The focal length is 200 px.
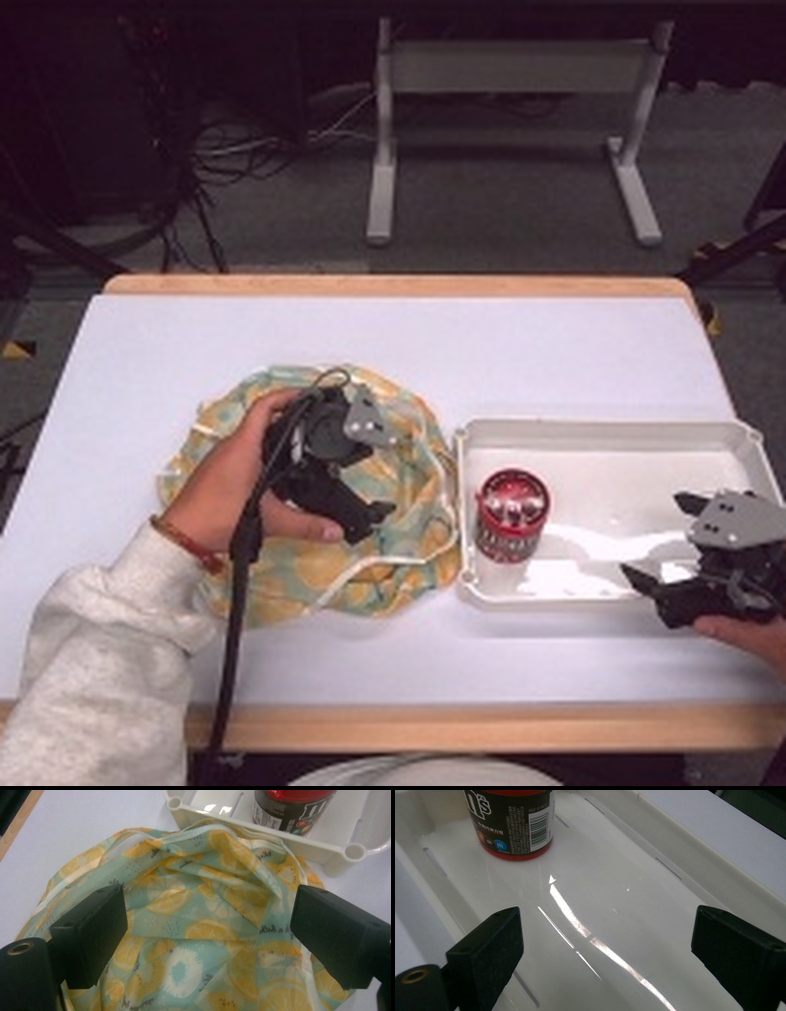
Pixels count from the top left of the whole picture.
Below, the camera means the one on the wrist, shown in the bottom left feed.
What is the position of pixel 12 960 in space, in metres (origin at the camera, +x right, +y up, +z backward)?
(-0.051, -0.017, -0.055)

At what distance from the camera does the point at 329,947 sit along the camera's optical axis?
77 mm

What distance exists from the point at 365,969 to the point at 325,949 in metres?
0.015

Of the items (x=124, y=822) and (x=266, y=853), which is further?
(x=124, y=822)

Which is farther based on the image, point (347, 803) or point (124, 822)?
point (124, 822)

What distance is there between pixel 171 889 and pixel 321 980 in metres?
0.151

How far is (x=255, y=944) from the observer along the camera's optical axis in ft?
0.575

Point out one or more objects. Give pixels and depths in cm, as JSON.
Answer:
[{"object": "jar", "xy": [289, 804], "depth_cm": 15.1}, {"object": "tray", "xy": [278, 833], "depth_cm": 16.9}, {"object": "lemon-print cloth bag", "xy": [203, 914], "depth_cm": 18.5}]

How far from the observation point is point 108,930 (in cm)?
8.2

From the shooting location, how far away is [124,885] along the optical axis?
19.0 cm

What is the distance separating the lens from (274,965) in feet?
0.446

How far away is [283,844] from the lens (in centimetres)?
17.2

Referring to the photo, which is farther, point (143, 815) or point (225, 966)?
point (143, 815)

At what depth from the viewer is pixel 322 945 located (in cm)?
8.0

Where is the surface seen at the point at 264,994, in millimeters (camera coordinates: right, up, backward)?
(47, -64, -136)

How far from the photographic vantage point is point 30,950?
59mm

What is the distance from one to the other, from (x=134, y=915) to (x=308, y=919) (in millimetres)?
146

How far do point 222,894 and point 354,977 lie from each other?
128mm
